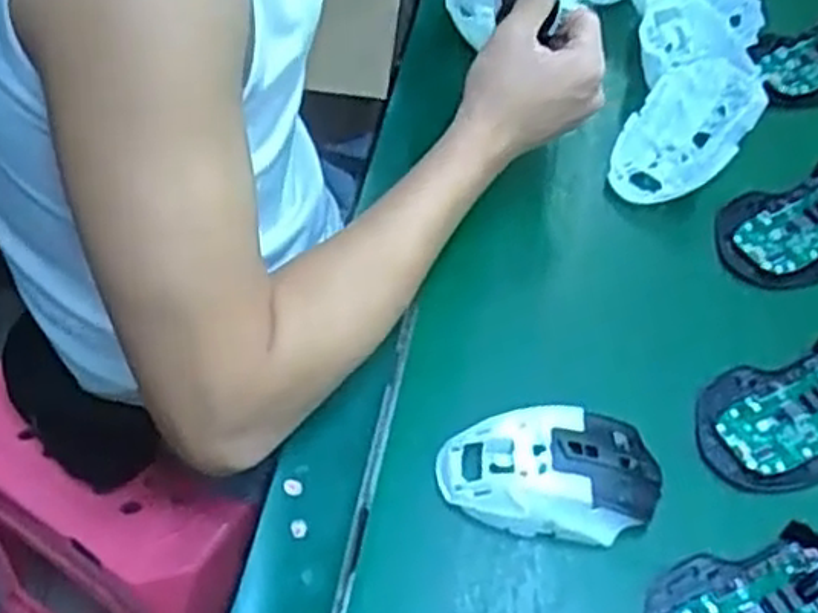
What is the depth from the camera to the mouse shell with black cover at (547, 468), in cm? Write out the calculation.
Edge pixels: (435, 459), (661, 489)
True span parallel to the image plane ≈ 12.3 cm
Span in pixels = √((661 - 435)² + (489 - 459)²) = 228 px
Focal length ≈ 990 px
Distance = focal length × true span / span in pixels = 990 × 12.3 / 228 = 53.4 cm
